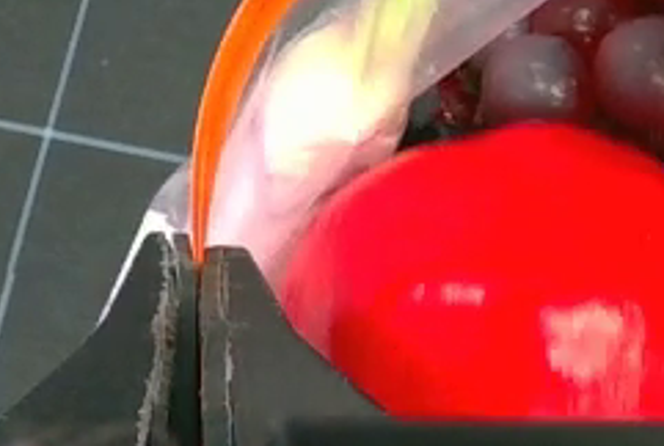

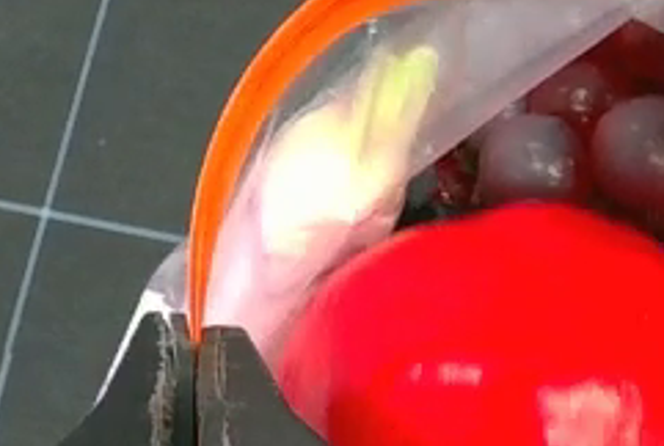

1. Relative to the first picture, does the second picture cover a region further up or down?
Up
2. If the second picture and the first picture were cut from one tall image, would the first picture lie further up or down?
Down
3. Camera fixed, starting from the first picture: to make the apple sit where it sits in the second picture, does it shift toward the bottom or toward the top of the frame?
Toward the bottom
